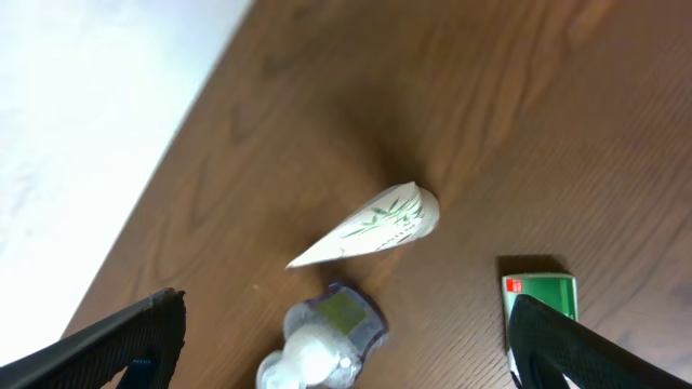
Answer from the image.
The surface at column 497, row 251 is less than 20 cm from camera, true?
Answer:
No
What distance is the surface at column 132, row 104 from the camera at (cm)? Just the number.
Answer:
40.3
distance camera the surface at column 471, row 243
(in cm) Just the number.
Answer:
34.5
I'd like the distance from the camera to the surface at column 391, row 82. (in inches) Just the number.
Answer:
14.9
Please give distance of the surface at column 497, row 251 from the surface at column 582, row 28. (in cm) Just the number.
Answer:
21.6
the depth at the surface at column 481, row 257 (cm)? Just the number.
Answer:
34.2
